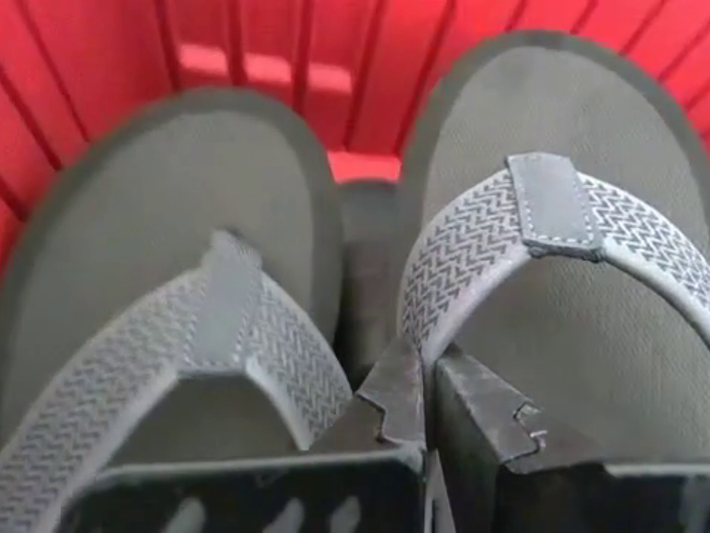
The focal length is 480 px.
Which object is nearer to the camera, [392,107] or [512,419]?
[512,419]

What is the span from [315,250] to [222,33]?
130 millimetres

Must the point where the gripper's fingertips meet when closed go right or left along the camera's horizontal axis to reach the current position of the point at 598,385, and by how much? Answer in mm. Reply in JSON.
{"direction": "right", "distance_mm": 52}

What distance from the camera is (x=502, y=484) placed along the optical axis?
58 mm

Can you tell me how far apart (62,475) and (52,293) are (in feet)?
0.206

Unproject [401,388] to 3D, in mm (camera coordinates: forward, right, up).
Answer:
(78, 8, -20)

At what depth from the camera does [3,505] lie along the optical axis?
11.6 centimetres

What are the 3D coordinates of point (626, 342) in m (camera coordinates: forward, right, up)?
(0.131, 0.077, -0.022)

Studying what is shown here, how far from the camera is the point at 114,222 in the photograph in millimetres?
163

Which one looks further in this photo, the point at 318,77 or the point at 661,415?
the point at 318,77

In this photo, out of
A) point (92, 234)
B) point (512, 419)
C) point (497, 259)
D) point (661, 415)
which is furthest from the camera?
point (92, 234)

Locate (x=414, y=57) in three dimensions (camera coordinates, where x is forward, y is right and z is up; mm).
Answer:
(244, 31, 107)

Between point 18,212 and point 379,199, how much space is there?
0.512 feet

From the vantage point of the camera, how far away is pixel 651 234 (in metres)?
0.103

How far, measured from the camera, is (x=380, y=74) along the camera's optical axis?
0.833ft

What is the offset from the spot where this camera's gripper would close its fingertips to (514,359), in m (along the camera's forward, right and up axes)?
(0.023, 0.028, -0.006)

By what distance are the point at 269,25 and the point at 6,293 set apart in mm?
159

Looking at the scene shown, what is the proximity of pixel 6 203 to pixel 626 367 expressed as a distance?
204 mm

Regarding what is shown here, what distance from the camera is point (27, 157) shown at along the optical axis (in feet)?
0.579

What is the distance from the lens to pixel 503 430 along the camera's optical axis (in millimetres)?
63

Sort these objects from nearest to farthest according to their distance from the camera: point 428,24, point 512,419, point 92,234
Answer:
point 512,419, point 92,234, point 428,24

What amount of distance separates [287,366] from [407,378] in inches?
2.14

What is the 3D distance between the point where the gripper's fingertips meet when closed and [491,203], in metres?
0.038

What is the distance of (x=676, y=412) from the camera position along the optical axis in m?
0.125

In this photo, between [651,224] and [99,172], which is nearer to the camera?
[651,224]

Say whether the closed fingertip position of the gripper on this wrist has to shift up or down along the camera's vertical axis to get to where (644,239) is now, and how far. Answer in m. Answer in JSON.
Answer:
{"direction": "up", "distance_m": 0.026}

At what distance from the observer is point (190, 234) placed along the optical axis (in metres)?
0.165
